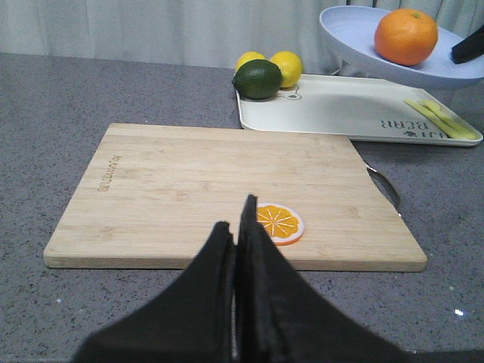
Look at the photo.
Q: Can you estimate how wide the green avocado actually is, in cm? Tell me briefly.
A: Approximately 8.4 cm.
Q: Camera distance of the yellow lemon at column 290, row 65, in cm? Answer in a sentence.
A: I'd say 67.9 cm.
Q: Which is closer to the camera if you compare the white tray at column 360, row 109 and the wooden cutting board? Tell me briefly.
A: The wooden cutting board, I think.
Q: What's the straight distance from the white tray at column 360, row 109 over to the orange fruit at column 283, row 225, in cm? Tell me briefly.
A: ~38.7 cm
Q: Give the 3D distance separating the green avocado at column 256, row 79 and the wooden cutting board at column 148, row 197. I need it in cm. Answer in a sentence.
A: My estimate is 32.3 cm.
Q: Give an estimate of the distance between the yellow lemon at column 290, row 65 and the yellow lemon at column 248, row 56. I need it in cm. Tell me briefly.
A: approx 8.2 cm
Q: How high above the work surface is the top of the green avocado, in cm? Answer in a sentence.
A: It reaches 6.4 cm.
